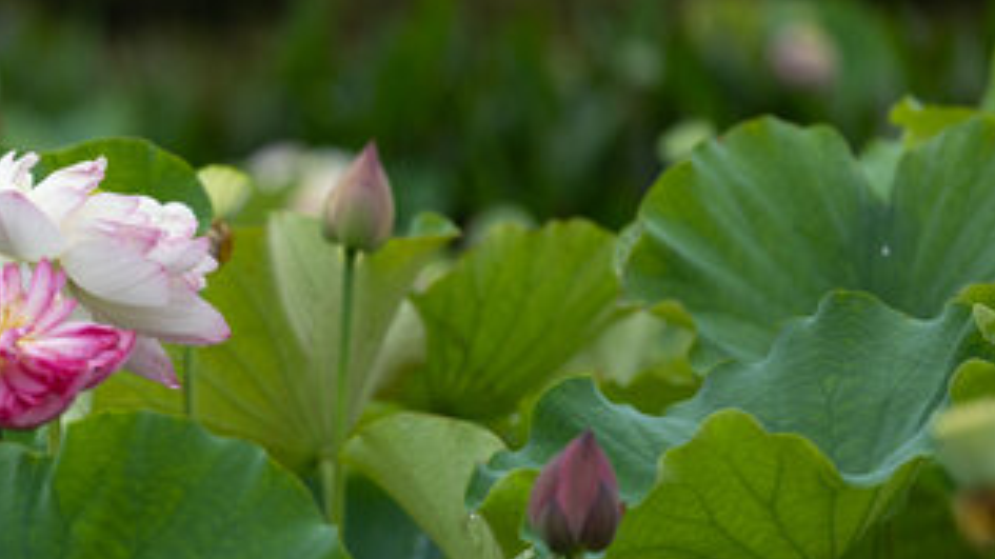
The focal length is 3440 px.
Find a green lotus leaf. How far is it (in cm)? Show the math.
Position in the image: (769, 440)
Opposite edges: (497, 516), (983, 352)
Apparent span = sqrt((983 - 497)**2 + (516 - 352)**2) = 513 px
Physical span ~ 34.2 cm
Depth = focal length * physical span / apparent span = 3440 * 34.2 / 513 = 229.3 cm
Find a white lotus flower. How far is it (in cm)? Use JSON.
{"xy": [90, 251], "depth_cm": 221.5}
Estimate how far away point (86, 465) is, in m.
2.128
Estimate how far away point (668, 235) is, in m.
2.709
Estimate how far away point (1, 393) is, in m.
2.154
